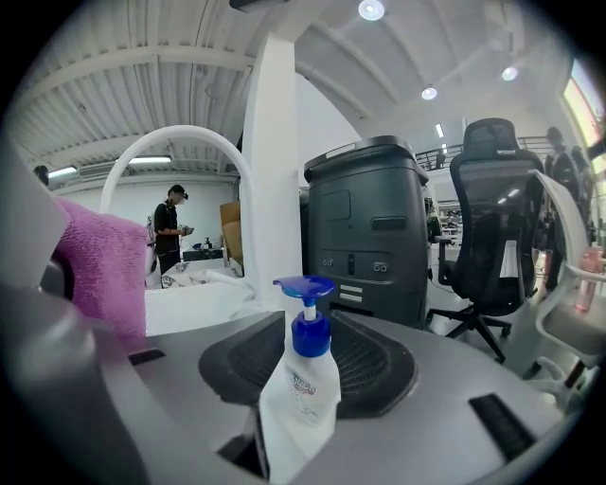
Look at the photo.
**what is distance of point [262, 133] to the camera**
~0.560 metres

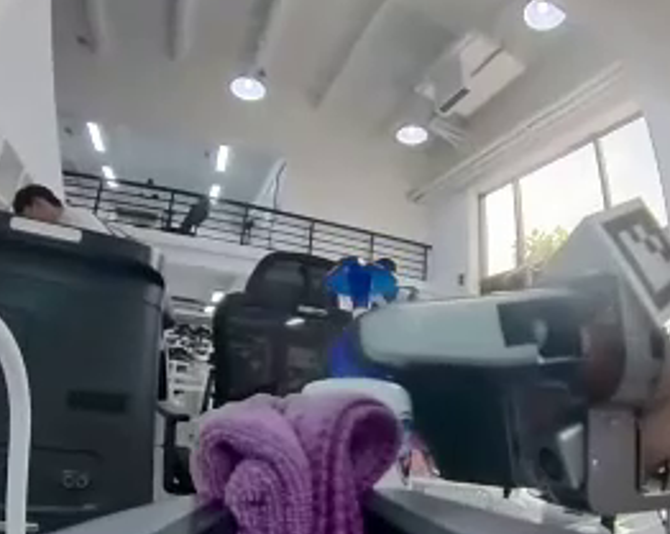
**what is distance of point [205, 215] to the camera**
~6.232 metres

